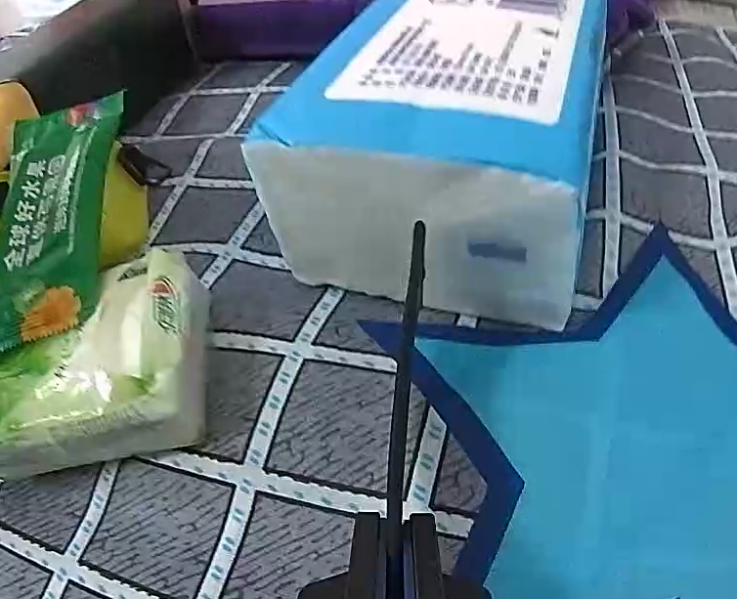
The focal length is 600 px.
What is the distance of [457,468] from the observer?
139 millimetres

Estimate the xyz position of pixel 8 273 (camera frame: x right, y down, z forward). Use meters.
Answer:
(-0.114, -0.012, 0.166)

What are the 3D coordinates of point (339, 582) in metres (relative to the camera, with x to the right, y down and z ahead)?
(-0.005, 0.046, 0.091)

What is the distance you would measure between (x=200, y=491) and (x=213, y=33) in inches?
10.51

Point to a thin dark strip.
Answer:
(400, 429)

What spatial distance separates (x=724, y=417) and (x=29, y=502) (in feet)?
0.648

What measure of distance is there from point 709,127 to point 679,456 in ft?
0.571

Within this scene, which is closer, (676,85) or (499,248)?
(499,248)

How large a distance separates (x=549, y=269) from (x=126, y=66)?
239 millimetres

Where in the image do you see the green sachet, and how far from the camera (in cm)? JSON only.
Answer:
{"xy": [55, 221], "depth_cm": 17.8}

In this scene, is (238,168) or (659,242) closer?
(659,242)

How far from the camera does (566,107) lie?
0.482 ft

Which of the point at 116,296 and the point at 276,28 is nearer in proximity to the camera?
the point at 116,296

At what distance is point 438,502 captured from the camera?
135 millimetres

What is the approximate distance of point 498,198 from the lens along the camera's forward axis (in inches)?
5.54

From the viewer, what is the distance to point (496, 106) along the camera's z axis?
149 mm

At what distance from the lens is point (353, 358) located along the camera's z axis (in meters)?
0.166

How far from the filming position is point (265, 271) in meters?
0.199

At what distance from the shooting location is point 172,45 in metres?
0.302
